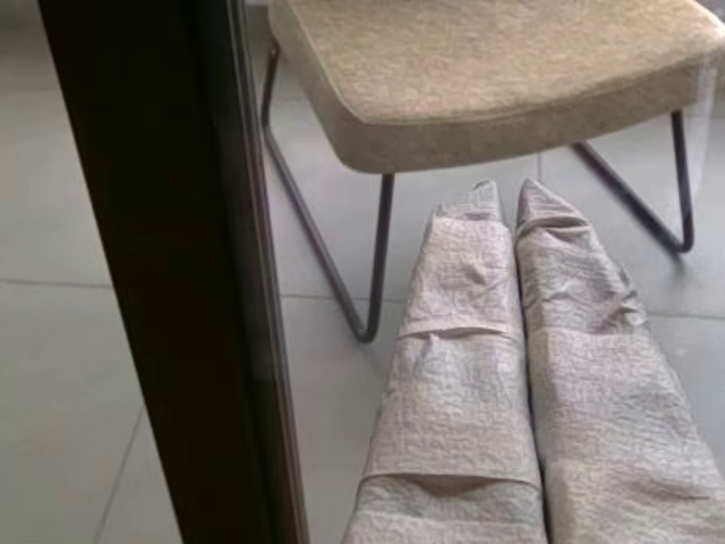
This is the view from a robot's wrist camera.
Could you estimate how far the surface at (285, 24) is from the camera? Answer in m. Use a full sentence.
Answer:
Seen from the camera, the surface at (285, 24) lies at a depth of 1.52 meters.
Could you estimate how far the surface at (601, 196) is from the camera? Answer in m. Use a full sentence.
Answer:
Seen from the camera, the surface at (601, 196) lies at a depth of 1.72 meters.
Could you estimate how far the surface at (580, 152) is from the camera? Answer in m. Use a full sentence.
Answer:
Seen from the camera, the surface at (580, 152) lies at a depth of 1.79 meters.
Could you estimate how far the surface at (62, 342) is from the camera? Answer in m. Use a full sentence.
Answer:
Seen from the camera, the surface at (62, 342) lies at a depth of 1.56 meters.
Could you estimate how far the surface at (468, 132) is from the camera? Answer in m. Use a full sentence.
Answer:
Seen from the camera, the surface at (468, 132) lies at a depth of 1.30 meters.
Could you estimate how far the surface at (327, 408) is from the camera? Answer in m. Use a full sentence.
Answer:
Seen from the camera, the surface at (327, 408) lies at a depth of 1.44 meters.
